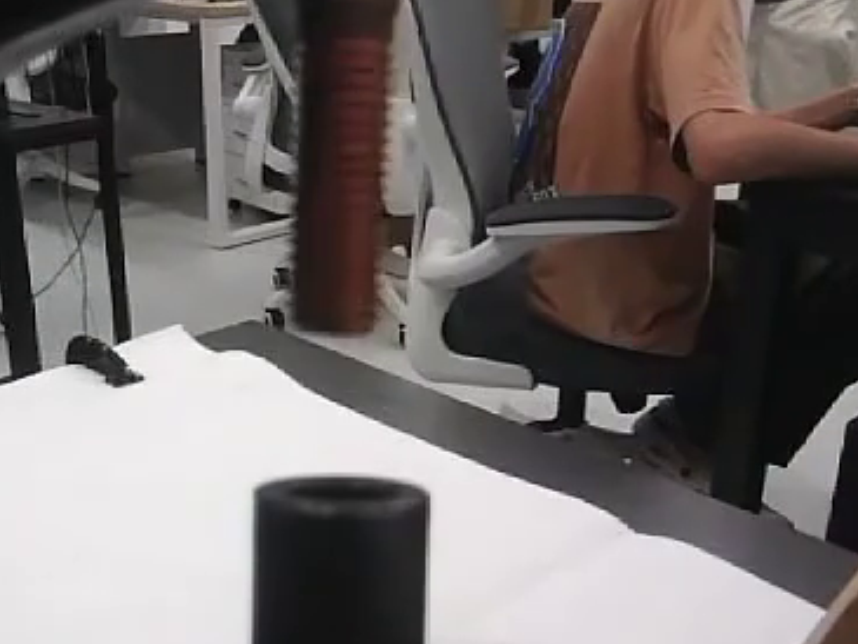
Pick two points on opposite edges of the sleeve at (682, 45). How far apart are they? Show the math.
Real size ≈ 10.9 cm
Edges: (650, 49), (741, 39)
Size in the image = sqrt((741 - 650)^2 + (49 - 39)^2) = 92 px
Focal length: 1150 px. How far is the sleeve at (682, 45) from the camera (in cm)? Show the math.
Depth = focal length * real size / size in the image = 1150 * 10.9 / 92 = 136.2 cm
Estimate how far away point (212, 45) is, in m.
3.492
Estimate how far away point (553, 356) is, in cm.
174.7
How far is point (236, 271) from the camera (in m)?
3.396
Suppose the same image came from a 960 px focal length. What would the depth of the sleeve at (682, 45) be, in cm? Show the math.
Depth = focal length * real size / size in the image = 960 * 10.9 / 92 = 113.7 cm
